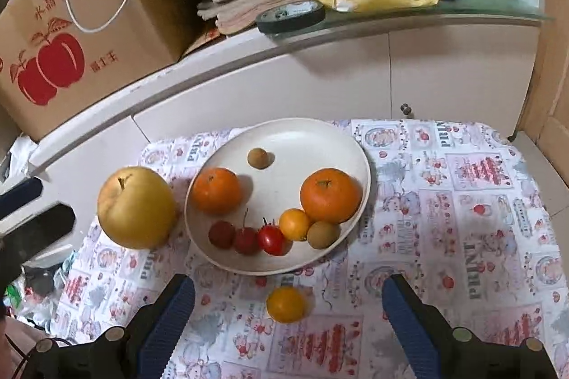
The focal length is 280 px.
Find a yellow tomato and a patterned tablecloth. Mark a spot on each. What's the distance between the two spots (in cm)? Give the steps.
Yellow tomato: pixel (293, 224), depth ≈ 23.9 cm
Patterned tablecloth: pixel (469, 214), depth ≈ 22.2 cm
Offset across the image ≈ 16.7 cm
Depth offset = 23.9 - 22.2 = 1.7 cm
Straight-line distance = √(offset across the image² + depth offset²) = √(16.7² + 1.7²) = 16.8 cm
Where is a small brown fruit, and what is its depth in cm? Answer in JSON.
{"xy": [258, 158], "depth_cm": 31.0}
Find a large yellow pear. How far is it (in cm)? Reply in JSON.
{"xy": [137, 208], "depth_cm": 24.5}
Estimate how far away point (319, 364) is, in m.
0.188
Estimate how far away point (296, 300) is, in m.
0.205
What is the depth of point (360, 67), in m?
0.397
